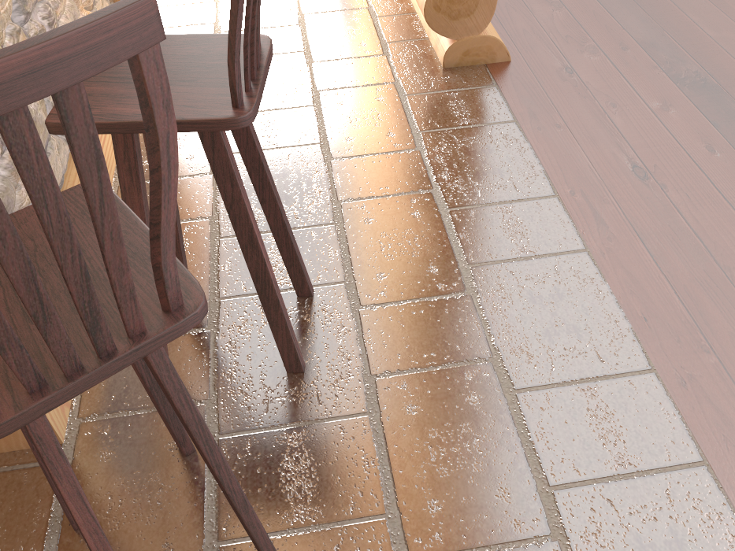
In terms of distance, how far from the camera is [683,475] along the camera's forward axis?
1732 mm

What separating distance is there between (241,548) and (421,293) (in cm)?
94

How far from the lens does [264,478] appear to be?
5.84ft

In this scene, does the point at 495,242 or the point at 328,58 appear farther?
the point at 328,58

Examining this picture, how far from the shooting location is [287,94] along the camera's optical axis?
3.15 meters

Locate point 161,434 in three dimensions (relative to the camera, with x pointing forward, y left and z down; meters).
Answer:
(1.89, 0.55, 0.43)

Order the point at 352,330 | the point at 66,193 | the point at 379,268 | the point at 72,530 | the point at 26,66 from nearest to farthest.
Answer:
1. the point at 26,66
2. the point at 66,193
3. the point at 72,530
4. the point at 352,330
5. the point at 379,268

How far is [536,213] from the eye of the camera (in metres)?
2.48

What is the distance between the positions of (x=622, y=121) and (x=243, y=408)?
197 cm

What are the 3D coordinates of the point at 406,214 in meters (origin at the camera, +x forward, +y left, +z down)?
(2.51, -0.14, -0.22)

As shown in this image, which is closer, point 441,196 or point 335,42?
point 441,196

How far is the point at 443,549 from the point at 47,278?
3.50 feet

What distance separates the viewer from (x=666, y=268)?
2.26 m

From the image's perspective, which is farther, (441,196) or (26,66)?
(441,196)

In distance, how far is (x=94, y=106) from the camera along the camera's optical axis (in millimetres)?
1462

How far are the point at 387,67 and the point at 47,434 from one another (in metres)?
2.60

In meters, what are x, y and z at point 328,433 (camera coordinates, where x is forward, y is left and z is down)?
(1.87, 0.11, 0.42)

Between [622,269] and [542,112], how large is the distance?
0.98 m

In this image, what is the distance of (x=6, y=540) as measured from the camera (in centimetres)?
169

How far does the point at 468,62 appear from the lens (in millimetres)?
3264

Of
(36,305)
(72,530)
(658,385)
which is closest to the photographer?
(36,305)

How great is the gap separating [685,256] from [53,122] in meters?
1.91

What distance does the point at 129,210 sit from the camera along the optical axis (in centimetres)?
121
